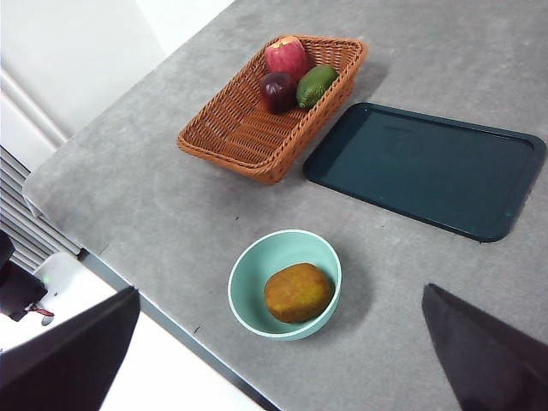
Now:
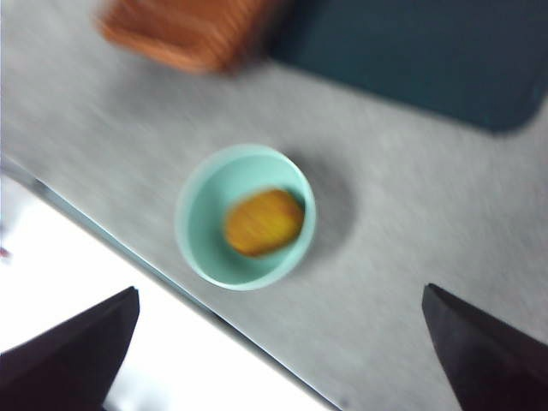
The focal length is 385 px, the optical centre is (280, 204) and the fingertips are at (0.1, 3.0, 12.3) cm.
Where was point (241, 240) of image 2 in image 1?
[278, 300]
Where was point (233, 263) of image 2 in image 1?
[265, 323]
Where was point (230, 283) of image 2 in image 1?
[261, 331]
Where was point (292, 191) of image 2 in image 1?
[323, 267]
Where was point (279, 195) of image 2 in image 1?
[313, 269]
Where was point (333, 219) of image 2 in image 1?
[354, 299]
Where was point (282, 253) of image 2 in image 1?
[310, 321]
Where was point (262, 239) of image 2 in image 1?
[296, 300]
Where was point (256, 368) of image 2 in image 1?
out of view
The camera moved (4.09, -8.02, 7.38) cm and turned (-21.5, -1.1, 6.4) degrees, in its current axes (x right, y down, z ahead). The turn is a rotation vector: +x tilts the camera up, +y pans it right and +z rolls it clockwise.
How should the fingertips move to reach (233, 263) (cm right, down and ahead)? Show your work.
In image 1: (265, 323)
Lens distortion: small
Without the rotation = (265, 323) rotated by (21.5, 1.1, -6.4) degrees = (278, 176)
Disparity in y = 176 - 263 = -87 px
Pixels from centre = 176 - 204 = -28 px
Depth = (focal length · move down - pixels from centre · move ahead) / disparity = (385 · (-8.02) - (-28) · 7.38) / (-87) = (-3087.7 - (-206.64)) / (-87) = -2881.06 / (-87) = 33.1 cm
Right of the camera = (x - centre x) · depth / focal length = (233 - 280) · 33.1 / 385 = -4.0 cm
Down from the camera = (y - centre y) · depth / focal length = (263 - 204) · 33.1 / 385 = 5.1 cm
Offset = (right, down, depth) - fingertips = (-4.0, 5.1, 33.1) - (0.1, 3.0, 12.3) = (-4.1, 2.1, 20.8) cm
Would closing now pinch that exact spot? no
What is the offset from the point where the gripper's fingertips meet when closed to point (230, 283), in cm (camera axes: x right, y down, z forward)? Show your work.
In image 1: (261, 331)
Lens distortion: small
Without the rotation = (261, 331) rotated by (21.5, 1.1, -6.4) degrees = (275, 183)
Disparity in y = 183 - 283 = -100 px
Pixels from centre = 183 - 204 = -21 px
Depth = (focal length · move down - pixels from centre · move ahead) / disparity = (385 · (-8.02) - (-21) · 7.38) / (-100) = (-3087.7 - (-154.98)) / (-100) = -2932.72 / (-100) = 29.3 cm
Right of the camera = (x - centre x) · depth / focal length = (230 - 280) · 29.3 / 385 = -3.8 cm
Down from the camera = (y - centre y) · depth / focal length = (283 - 204) · 29.3 / 385 = 6.0 cm
Offset = (right, down, depth) - fingertips = (-3.8, 6.0, 29.3) - (0.1, 3.0, 12.3) = (-3.9, 3.0, 17.0) cm
Would closing now pinch that exact spot? no
